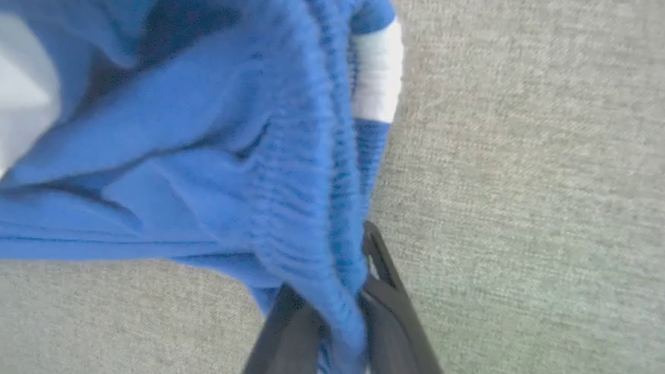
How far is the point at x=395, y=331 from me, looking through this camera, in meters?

Roughly 0.069 m from the viewpoint.

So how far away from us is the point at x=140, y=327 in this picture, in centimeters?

Looks like 14.2 cm.

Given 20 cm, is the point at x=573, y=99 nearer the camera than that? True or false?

True.

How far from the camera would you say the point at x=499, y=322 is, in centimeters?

Around 10.5 cm.

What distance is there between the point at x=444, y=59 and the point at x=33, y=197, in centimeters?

Around 13.9 cm, point to point.

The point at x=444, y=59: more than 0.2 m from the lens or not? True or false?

False.

